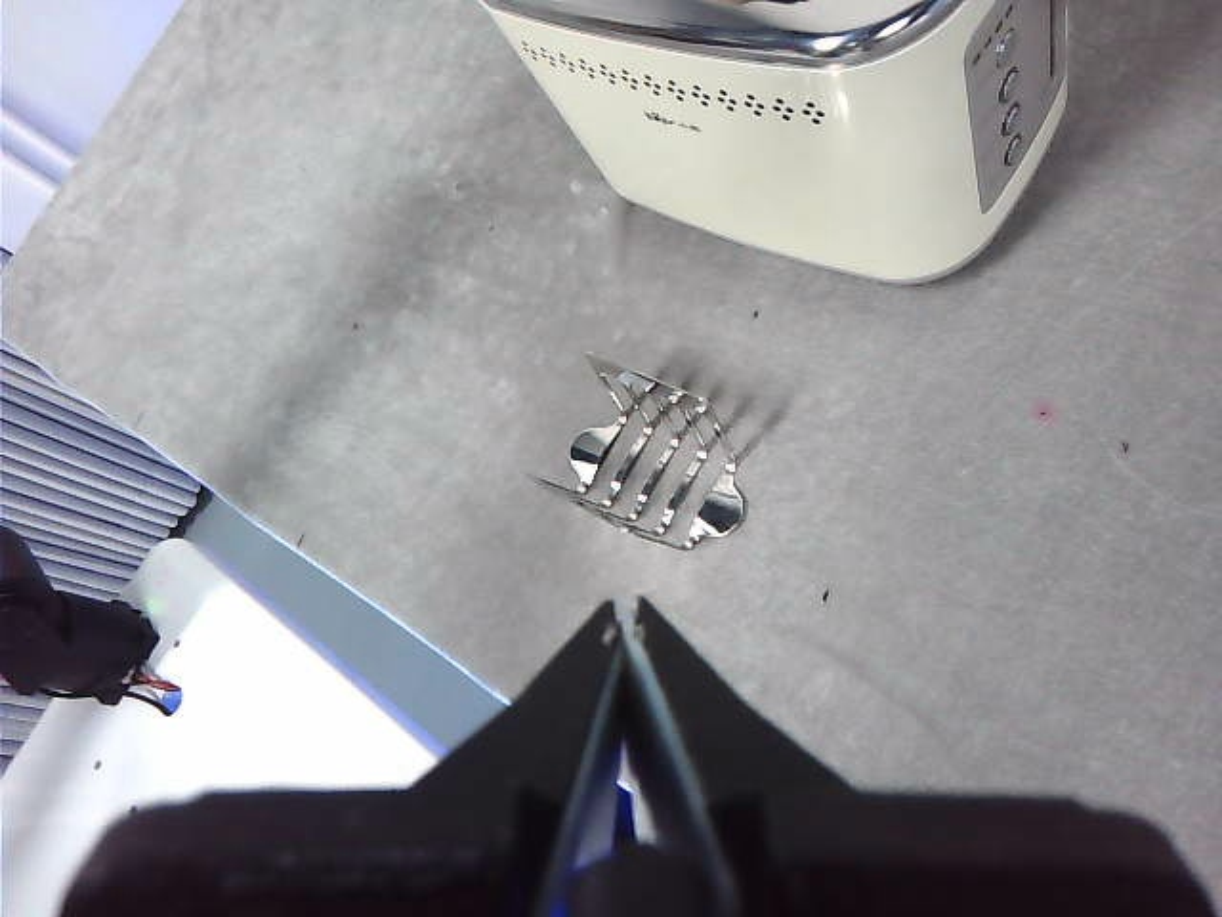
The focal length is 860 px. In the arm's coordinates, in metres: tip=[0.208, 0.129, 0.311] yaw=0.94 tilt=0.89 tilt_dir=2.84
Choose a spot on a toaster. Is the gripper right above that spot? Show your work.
Toaster: pixel (867, 138)
Going straight down, the gripper lands at: (876, 809)
Error right in the picture ≈ 0.039 m
Error up in the picture ≈ 0.234 m
Picture right, in the arm's axes = (cos(yaw), sin(yaw)) = (cos(0.94), sin(0.94)) = (0.590, 0.808)
Picture up, in the arm's axes = (-sin(yaw), cos(yaw)) = (-0.808, 0.590)
Move = error right × picture right + error up × picture up = 0.039 × (0.590, 0.808) + 0.234 × (-0.808, 0.590) = (-0.166, 0.170) m
New position = tip + move = (0.208, 0.129) + (-0.166, 0.170) = (0.042, 0.299) m
Length of the move = √((-0.166)² + 0.170²) = 0.238 m
Lined up (within 0.02 m)? 0.238 ≥ 0.02, so no
